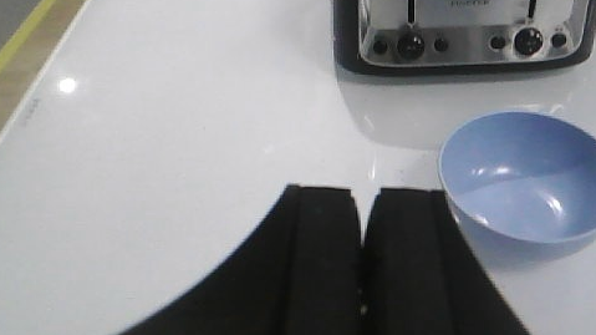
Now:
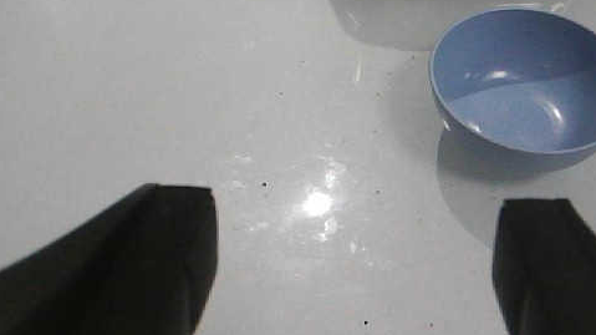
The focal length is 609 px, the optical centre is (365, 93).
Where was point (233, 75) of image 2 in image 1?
[259, 175]
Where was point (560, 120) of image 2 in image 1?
[561, 212]
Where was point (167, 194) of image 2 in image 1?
on the gripper
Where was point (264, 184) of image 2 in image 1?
hidden
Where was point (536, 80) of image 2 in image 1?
[538, 176]
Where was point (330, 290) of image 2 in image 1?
out of view
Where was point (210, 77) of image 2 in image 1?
[239, 178]
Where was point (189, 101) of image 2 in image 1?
[219, 200]
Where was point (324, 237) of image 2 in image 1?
hidden
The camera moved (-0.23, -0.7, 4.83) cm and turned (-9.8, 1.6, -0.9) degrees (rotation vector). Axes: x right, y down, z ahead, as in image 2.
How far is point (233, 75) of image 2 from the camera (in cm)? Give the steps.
Same point in image 1: (259, 175)
Lens distortion: small
Corrected for the turn = (259, 175) rotated by (9.8, -1.6, 0.9) degrees = (242, 69)
Shift in x = 242 - 233 = 9 px, too small to triangulate
Estimated depth ≈ 49.2 cm
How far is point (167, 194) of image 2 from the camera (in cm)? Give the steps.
Same point in image 1: it moves with the camera, so can't triangulate
Estimated depth ≈ 10.9 cm
